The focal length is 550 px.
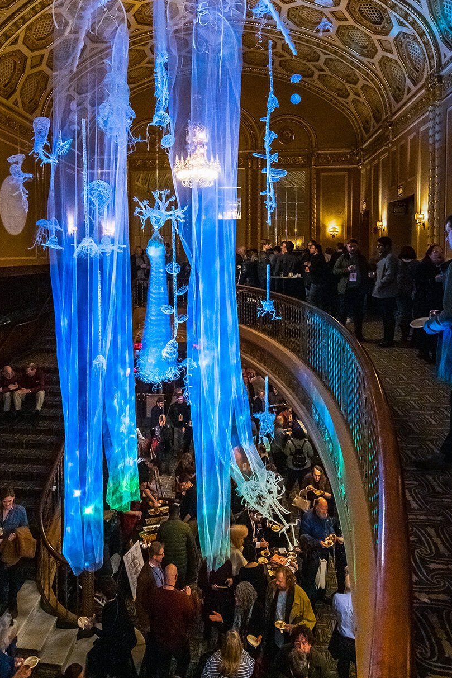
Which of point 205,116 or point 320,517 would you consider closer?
point 320,517

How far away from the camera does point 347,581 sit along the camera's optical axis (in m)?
6.76

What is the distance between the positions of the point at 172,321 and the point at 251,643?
8.90 meters

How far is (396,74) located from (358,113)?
12.8 ft

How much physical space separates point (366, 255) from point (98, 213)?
9.94 m

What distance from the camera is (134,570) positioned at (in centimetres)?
706

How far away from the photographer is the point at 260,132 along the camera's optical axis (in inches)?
686

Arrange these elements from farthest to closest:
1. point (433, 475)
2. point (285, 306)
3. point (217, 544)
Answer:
point (285, 306) > point (217, 544) > point (433, 475)

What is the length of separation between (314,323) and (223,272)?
5.13 ft

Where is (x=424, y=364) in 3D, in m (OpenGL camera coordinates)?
(2.47, -0.32, -6.86)

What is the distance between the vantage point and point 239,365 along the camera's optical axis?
310 inches

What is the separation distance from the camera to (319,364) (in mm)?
6612

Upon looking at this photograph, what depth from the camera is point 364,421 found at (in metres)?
3.54

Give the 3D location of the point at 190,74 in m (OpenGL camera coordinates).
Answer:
(-0.52, 3.87, -7.96)

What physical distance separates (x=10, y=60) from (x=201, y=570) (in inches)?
467

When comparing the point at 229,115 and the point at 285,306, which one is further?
the point at 285,306

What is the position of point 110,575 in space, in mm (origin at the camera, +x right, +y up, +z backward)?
(-1564, -3191, -7615)

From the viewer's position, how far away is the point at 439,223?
35.0ft

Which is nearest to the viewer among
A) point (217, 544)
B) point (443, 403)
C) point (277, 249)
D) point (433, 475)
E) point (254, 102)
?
point (433, 475)

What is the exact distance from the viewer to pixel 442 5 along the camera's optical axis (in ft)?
31.5

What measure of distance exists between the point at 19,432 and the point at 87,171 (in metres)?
5.14

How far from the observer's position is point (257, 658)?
5545mm
